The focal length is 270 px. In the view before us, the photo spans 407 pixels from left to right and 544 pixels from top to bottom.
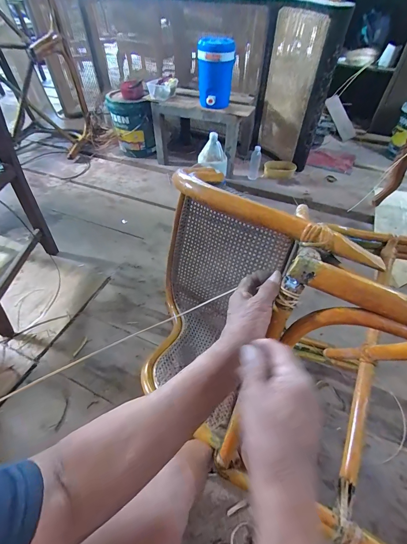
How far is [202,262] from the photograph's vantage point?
95.3 cm

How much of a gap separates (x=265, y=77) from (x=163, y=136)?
0.714 metres

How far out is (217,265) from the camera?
917 mm

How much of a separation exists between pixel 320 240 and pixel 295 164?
1.489 metres

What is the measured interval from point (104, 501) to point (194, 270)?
75.6cm

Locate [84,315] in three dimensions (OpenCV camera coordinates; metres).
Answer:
(-0.450, 0.162, 1.033)

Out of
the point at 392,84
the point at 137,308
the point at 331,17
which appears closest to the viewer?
the point at 137,308

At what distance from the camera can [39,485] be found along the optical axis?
24.0cm

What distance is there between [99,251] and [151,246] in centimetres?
24.7

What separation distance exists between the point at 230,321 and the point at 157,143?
1.638 meters

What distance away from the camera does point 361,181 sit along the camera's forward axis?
5.464ft

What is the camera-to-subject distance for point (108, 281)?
3.749ft

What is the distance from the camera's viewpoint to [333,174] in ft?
5.587

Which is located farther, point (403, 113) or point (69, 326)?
point (403, 113)

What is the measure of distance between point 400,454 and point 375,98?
7.879ft

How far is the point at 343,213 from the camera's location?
1406 mm

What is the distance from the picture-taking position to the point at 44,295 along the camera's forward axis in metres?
1.085

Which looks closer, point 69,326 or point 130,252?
point 69,326

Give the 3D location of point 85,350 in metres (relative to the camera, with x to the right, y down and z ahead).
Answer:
(-0.405, 0.268, 0.939)

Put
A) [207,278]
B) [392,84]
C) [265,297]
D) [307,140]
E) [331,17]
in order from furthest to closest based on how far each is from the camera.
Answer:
[392,84], [307,140], [331,17], [207,278], [265,297]

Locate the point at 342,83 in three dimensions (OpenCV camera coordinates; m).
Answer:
(0.996, -1.350, 1.965)

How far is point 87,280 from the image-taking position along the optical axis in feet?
3.793

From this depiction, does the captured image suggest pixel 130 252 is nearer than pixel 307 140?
Yes
